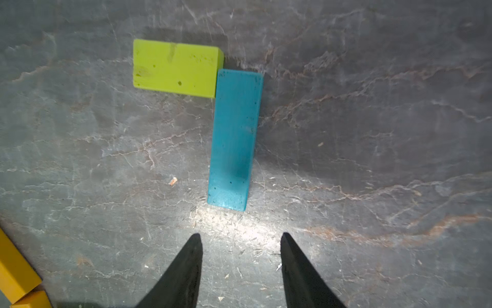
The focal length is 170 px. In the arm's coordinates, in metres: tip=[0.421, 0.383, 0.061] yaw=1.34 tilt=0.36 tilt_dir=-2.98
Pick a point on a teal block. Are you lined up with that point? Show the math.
Teal block: pixel (234, 138)
Spot straight below the gripper: (251, 208)
Offset right in the picture: about -0.010 m
Offset up in the picture: about 0.054 m
Picture right, in the arm's axes = (cos(yaw), sin(yaw)) = (cos(1.34), sin(1.34)) = (0.229, 0.973)
Picture up, in the arm's axes = (-sin(yaw), cos(yaw)) = (-0.973, 0.229)
Move = offset right * picture right + offset up * picture up = -0.010 * (0.229, 0.973) + 0.054 * (-0.973, 0.229) = (-0.055, 0.003) m
New position = tip + move = (0.421, 0.383) + (-0.055, 0.003) = (0.366, 0.386) m
Distance to move = sqrt((-0.055)^2 + 0.003^2) = 0.055 m
Lined up (within 0.02 m)? 0.055 >= 0.02, so no
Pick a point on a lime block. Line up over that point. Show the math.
Lime block: pixel (175, 68)
Spot straight below the gripper: (251, 208)
Offset right in the picture: about -0.050 m
Offset up in the picture: about 0.098 m
Picture right, in the arm's axes = (cos(yaw), sin(yaw)) = (cos(1.34), sin(1.34)) = (0.229, 0.973)
Picture up, in the arm's axes = (-sin(yaw), cos(yaw)) = (-0.973, 0.229)
Move = offset right * picture right + offset up * picture up = -0.050 * (0.229, 0.973) + 0.098 * (-0.973, 0.229) = (-0.107, -0.026) m
New position = tip + move = (0.421, 0.383) + (-0.107, -0.026) = (0.314, 0.357) m
Distance to move = sqrt((-0.107)^2 + (-0.026)^2) = 0.110 m
Lined up already (within 0.02 m)? 0.110 >= 0.02, so no
